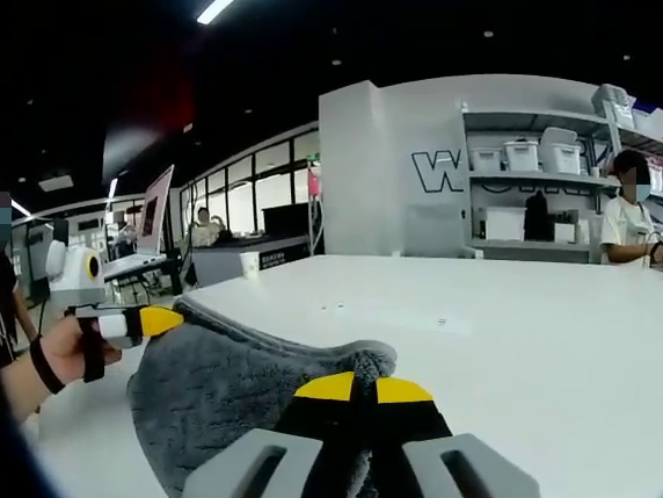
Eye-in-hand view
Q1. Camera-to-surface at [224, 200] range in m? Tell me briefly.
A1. The depth is 4.95 metres.

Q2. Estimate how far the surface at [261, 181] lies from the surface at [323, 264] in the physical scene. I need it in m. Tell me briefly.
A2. Estimated: 3.77 metres.

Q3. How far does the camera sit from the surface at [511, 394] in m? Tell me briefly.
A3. About 0.16 metres from the camera.

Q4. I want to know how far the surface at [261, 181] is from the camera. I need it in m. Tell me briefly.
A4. It's 4.28 metres away.

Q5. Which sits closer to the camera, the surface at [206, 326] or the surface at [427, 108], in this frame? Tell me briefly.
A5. The surface at [206, 326], it seems.

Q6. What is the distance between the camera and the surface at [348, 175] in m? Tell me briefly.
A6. I'd estimate 2.61 metres.

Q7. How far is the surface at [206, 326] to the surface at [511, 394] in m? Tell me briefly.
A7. Best guess: 0.31 metres.

